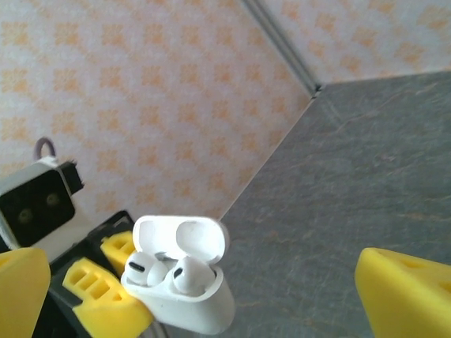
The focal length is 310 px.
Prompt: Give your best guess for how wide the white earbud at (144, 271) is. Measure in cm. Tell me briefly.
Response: About 2.0 cm.

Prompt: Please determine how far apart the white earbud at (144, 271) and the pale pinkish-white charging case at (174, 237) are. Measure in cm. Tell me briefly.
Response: About 2.2 cm.

